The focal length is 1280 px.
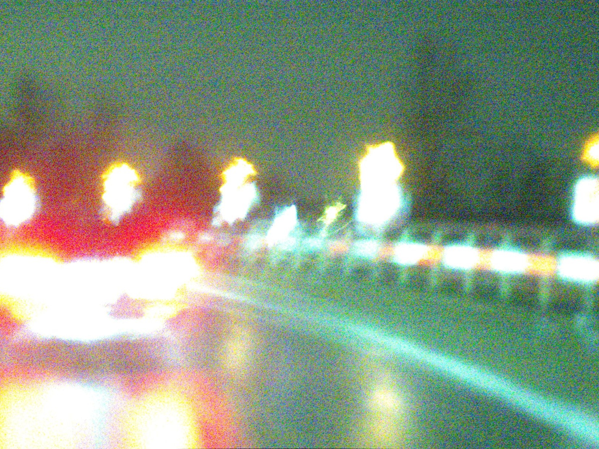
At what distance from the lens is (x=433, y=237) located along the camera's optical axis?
24.5 m

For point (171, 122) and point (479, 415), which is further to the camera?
point (171, 122)

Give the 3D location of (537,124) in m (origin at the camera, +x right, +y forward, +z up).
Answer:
(3.16, 17.05, 1.32)

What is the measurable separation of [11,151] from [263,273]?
661 inches

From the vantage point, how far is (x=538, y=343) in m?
16.7

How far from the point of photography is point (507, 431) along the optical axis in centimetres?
992

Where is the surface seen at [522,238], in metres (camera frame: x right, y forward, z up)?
(3.00, 17.32, -0.18)

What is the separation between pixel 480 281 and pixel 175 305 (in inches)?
373

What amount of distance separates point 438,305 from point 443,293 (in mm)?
241

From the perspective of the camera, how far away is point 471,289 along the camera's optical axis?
19.9 metres

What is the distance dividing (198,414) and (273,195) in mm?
21414

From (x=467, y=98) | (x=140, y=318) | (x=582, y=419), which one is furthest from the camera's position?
(x=467, y=98)

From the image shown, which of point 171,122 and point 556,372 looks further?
point 171,122

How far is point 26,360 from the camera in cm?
1070

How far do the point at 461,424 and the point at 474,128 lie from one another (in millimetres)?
14856

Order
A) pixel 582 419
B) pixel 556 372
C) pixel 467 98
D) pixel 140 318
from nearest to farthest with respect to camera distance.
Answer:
pixel 582 419
pixel 140 318
pixel 556 372
pixel 467 98

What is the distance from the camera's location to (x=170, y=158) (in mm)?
39126

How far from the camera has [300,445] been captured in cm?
886

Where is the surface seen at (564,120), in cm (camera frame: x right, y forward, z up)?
(349, 1695, 137)

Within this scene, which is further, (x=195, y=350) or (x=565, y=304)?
(x=565, y=304)

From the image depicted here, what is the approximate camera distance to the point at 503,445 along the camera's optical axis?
901cm

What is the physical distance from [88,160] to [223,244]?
864 cm

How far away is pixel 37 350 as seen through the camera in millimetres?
10764
